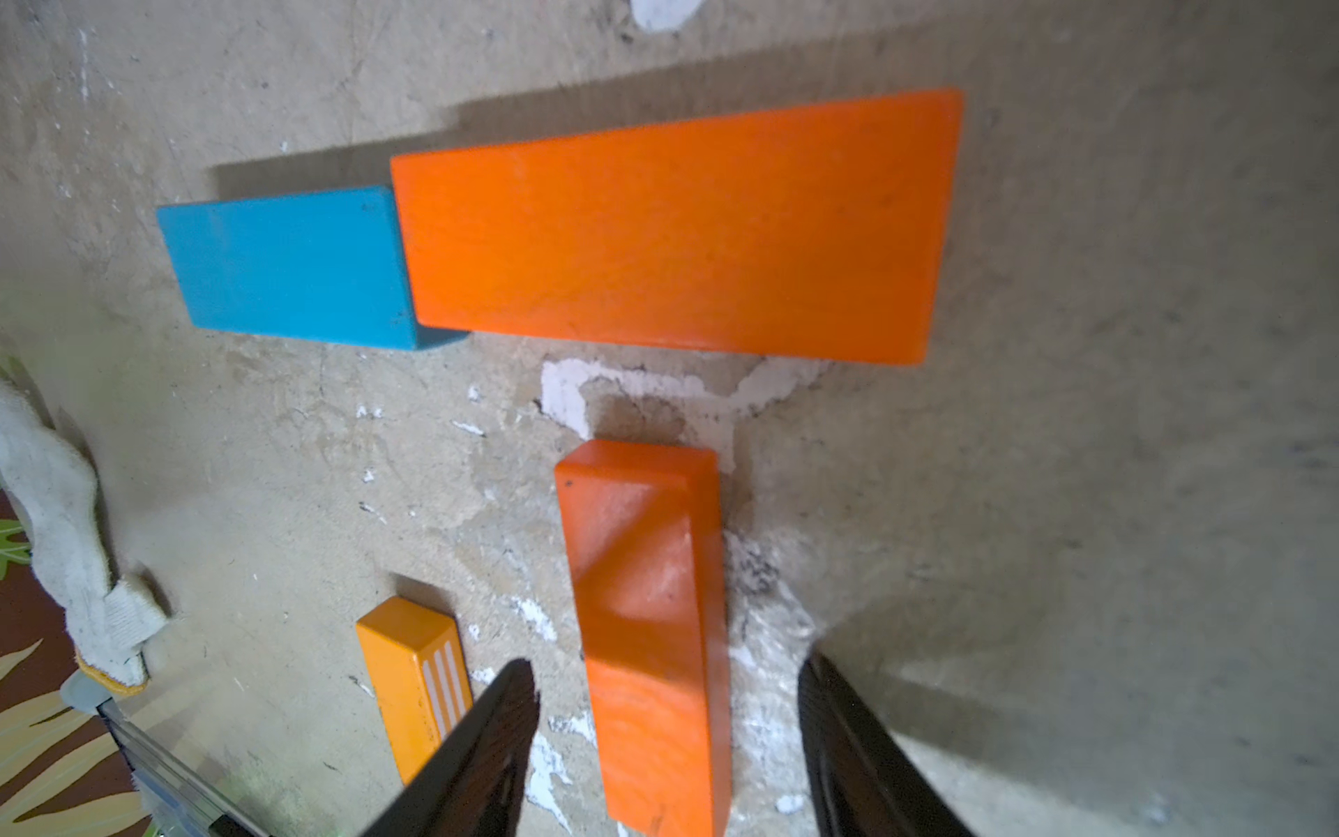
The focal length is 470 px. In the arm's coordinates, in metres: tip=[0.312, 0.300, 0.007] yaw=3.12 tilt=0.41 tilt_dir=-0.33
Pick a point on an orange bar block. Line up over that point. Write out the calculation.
Orange bar block: at (406, 635)
Where the gripper would land: (668, 684)
Offset right in the image: about -0.086 m
Offset up in the image: about -0.025 m, after correcting for the viewing angle (in raw pixels, the point is above the landing spot)
Image right, in the arm's axes = (cos(yaw), sin(yaw)) = (cos(3.12), sin(3.12)) = (-1.000, 0.022)
Image up, in the arm's axes = (-sin(yaw), cos(yaw)) = (-0.022, -1.000)
Move = offset right * image right + offset up * image up = -0.086 * (-1.000, 0.022) + (-0.025) * (-0.022, -1.000) = (0.087, 0.023) m
Target = tip + move = (0.312, 0.300) + (0.087, 0.023) = (0.399, 0.323) m
Distance to move = sqrt(0.087^2 + 0.023^2) = 0.090 m
Already lined up (within 0.02 m)? 0.090 >= 0.02, so no
